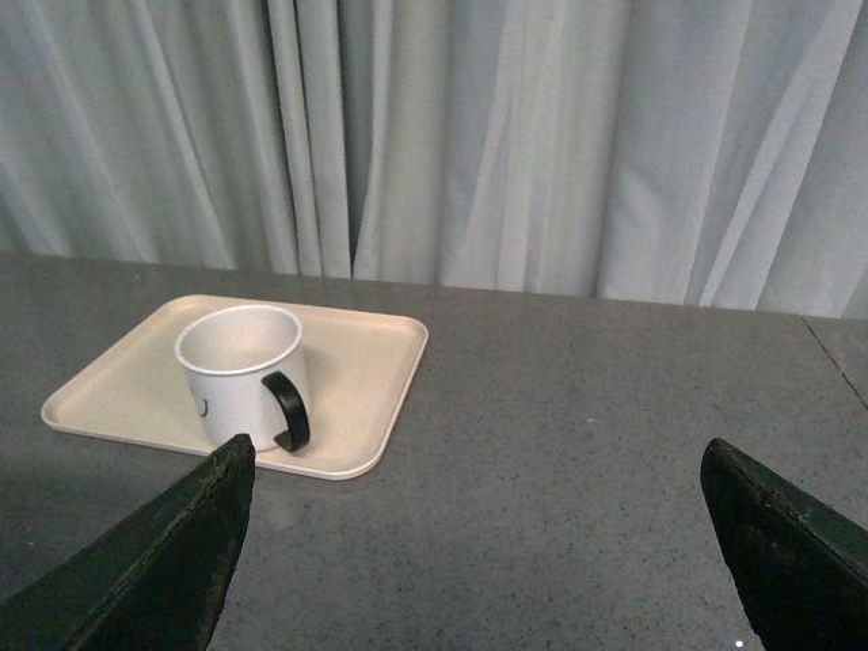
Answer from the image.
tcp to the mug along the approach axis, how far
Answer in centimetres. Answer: 31.2
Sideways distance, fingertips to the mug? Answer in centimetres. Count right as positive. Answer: -17.5
